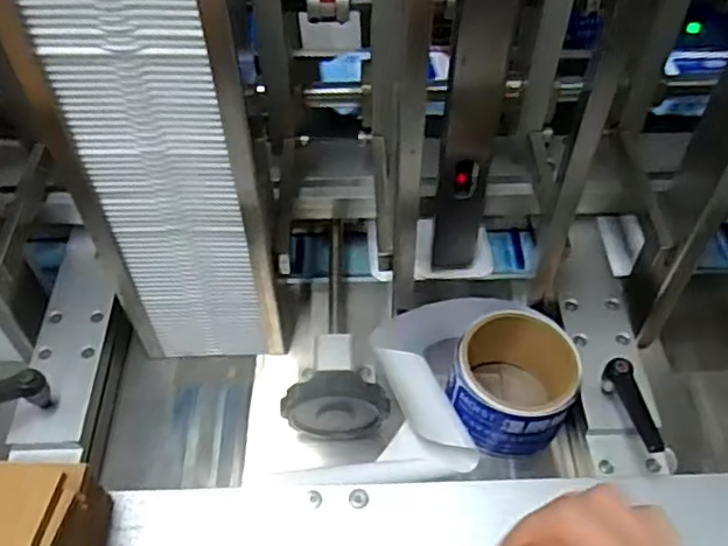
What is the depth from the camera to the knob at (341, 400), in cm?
50.8
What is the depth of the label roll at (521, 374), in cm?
52.4
